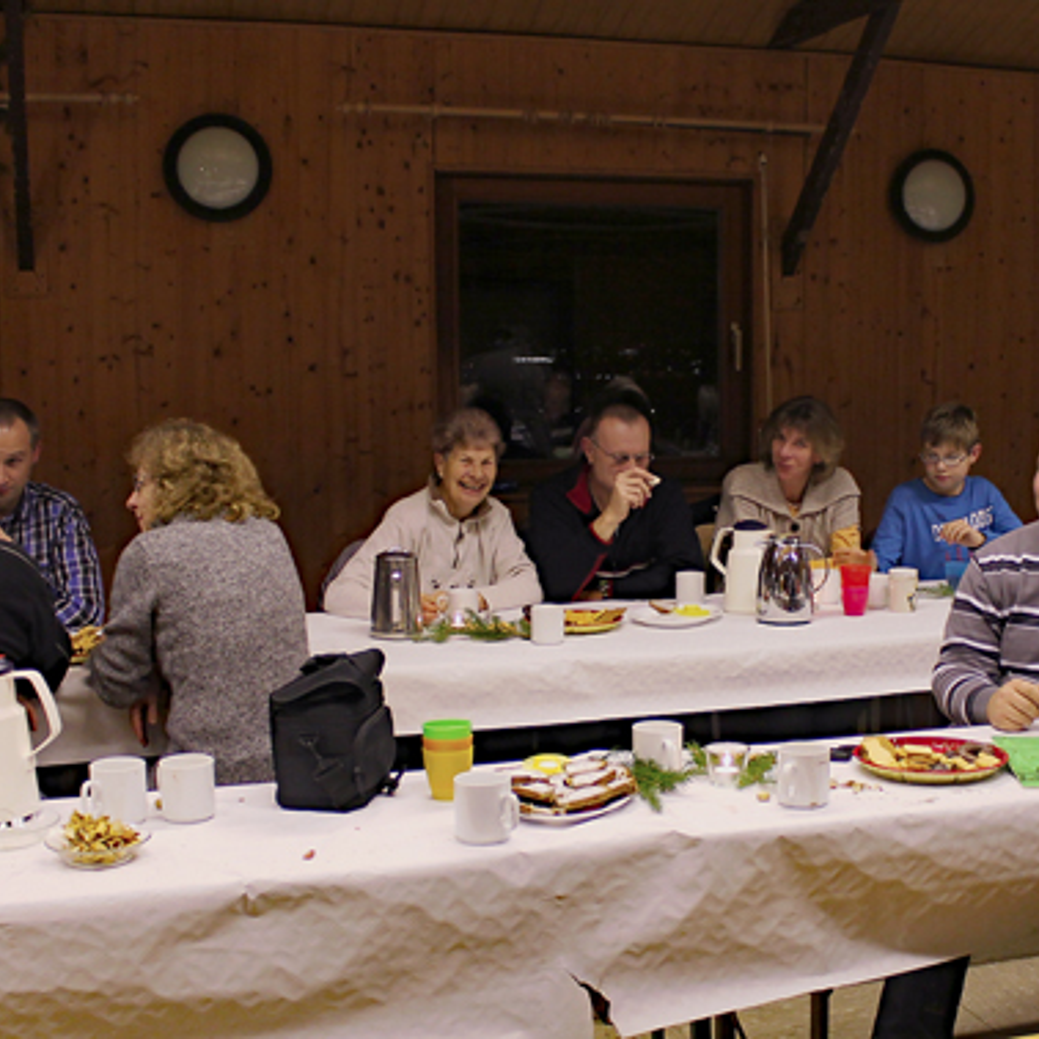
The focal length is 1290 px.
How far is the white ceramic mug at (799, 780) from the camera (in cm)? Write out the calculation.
Endpoints: (804, 742), (804, 809)
Actual size ≈ 9.4 cm
Size in the image = 809 - 742 = 67 px
Distance = focal length × actual size / size in the image = 1290 × 9.4 / 67 = 181.0 cm
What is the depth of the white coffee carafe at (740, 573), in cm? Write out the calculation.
Endpoints: (745, 521), (726, 612)
Actual size ≈ 24.5 cm
Size in the image = √((745 - 726)² + (612 - 521)²) = 93 px
Distance = focal length × actual size / size in the image = 1290 × 24.5 / 93 = 339.8 cm
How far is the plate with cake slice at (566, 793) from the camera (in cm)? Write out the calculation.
Endpoints: (513, 793), (637, 785)
Actual size ≈ 17.4 cm
Size in the image = √((637 - 513)² + (793 - 785)²) = 124 px
Distance = focal length × actual size / size in the image = 1290 × 17.4 / 124 = 181.0 cm
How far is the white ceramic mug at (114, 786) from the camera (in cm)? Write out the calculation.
Endpoints: (124, 756), (124, 823)
Actual size ≈ 9.2 cm
Size in the image = 823 - 756 = 67 px
Distance = focal length × actual size / size in the image = 1290 × 9.2 / 67 = 177.1 cm
